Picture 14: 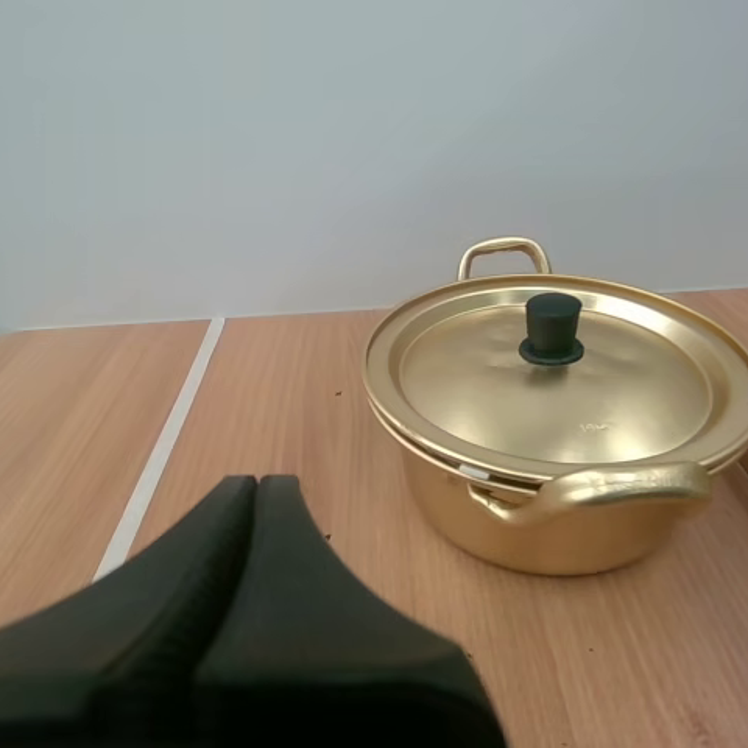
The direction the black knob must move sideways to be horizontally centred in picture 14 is left.
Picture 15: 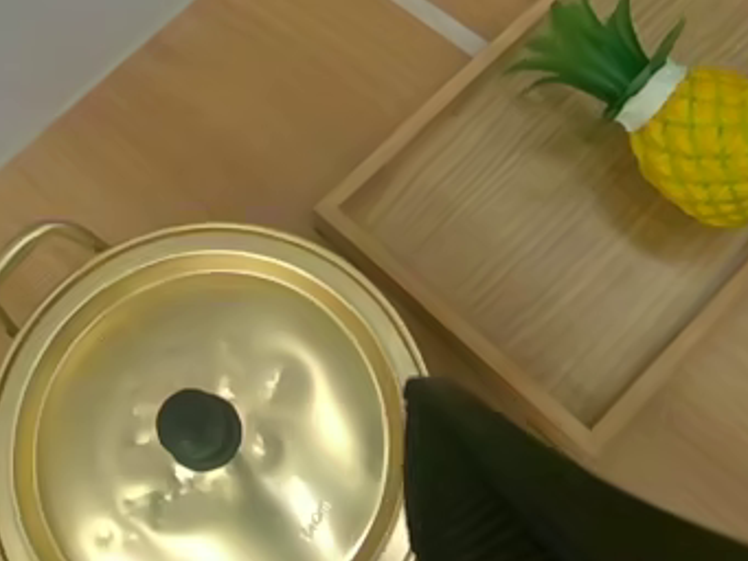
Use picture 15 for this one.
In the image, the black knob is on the left.
